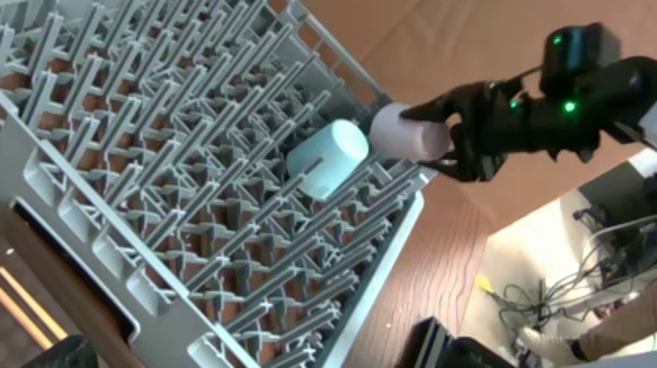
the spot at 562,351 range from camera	2272 mm.
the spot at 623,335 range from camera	2103 mm.
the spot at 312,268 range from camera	591 mm.
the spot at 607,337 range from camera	2146 mm.
